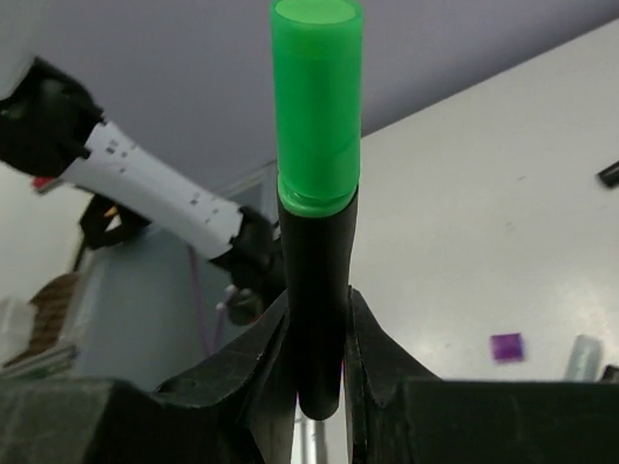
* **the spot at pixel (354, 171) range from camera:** 86 millimeters.
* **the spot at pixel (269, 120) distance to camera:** 825 millimeters.
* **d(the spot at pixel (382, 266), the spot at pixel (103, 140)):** 370 millimeters.
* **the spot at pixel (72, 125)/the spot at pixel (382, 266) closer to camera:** The spot at pixel (72, 125).
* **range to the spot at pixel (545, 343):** 457 millimeters.
